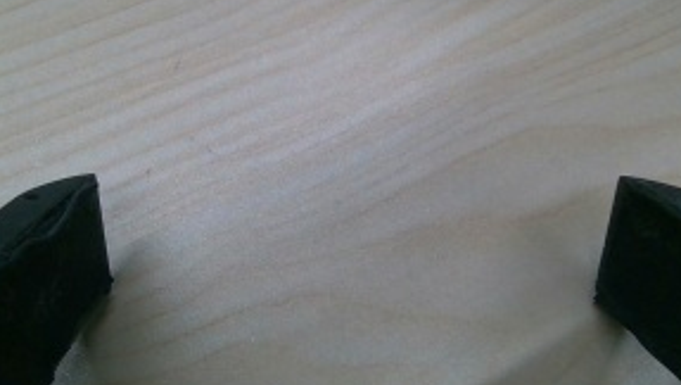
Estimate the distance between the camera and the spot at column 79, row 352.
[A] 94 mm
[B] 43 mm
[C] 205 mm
A
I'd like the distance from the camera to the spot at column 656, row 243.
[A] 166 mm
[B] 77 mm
B
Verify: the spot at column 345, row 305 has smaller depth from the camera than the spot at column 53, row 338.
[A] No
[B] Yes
A
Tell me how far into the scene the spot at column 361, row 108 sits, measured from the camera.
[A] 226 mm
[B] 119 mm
B
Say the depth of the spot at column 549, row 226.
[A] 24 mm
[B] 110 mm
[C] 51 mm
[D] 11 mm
B
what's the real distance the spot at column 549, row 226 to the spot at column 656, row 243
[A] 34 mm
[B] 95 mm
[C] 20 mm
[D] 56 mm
A
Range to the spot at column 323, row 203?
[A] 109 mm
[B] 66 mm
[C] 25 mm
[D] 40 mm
A
